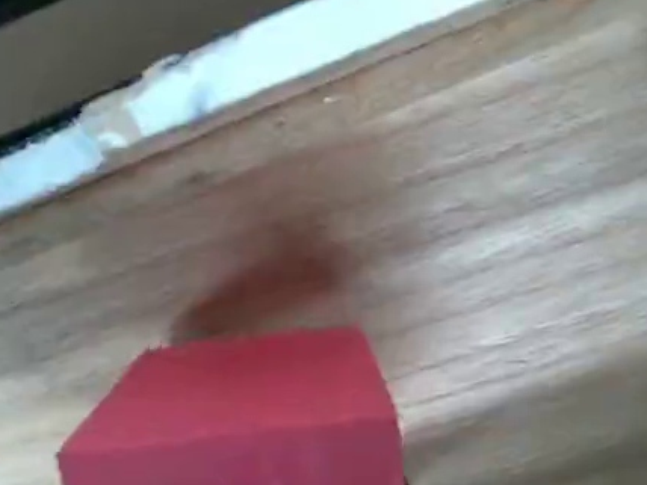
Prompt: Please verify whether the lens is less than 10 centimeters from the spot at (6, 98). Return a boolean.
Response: false

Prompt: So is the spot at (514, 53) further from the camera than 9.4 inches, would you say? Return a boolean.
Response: false

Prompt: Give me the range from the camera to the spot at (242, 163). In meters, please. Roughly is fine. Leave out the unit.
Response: 0.15

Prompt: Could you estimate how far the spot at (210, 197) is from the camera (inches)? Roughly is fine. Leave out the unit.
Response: 6

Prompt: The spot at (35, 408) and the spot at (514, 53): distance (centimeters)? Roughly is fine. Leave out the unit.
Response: 16

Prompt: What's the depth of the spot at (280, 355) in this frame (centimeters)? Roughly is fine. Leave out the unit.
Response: 13

